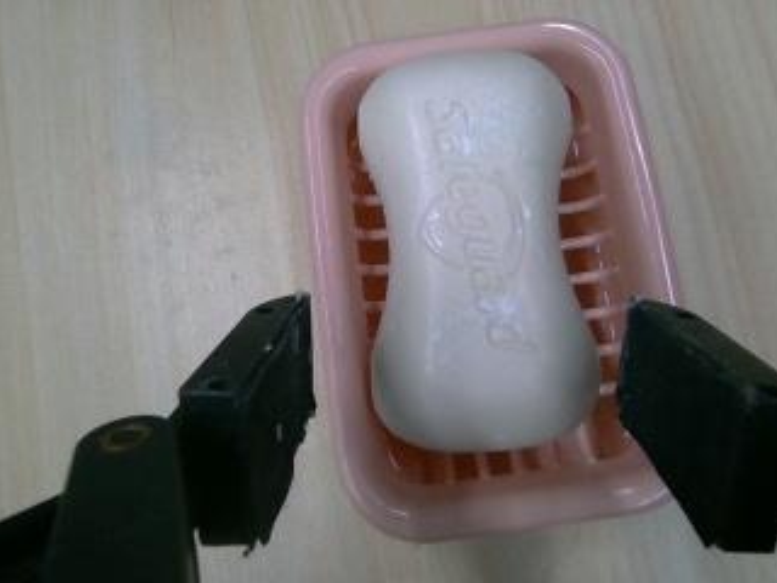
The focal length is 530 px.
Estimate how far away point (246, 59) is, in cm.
17.3
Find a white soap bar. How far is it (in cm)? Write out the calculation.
Pixel: (484, 353)
Edges: (469, 53), (489, 451)
Size in pixels = sqrt((489 - 469)**2 + (451 - 53)**2) = 399 px
Actual size ~ 8.9 cm
Distance from the camera = focal length * actual size / size in pixels = 530 * 8.9 / 399 = 11.8 cm
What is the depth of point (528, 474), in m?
0.13
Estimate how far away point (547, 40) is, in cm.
13.3
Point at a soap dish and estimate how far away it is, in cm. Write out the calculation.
Pixel: (430, 494)
Edges: (458, 32), (525, 528)
Size in pixels = sqrt((525 - 458)**2 + (528 - 32)**2) = 501 px
Actual size ~ 12.0 cm
Distance from the camera = focal length * actual size / size in pixels = 530 * 12.0 / 501 = 12.7 cm
